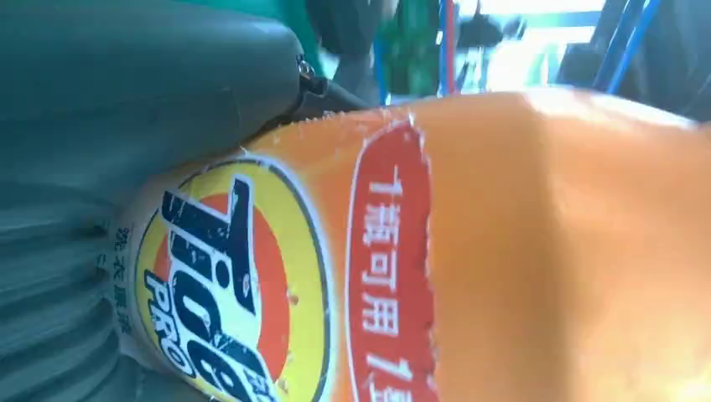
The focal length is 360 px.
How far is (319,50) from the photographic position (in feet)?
2.595
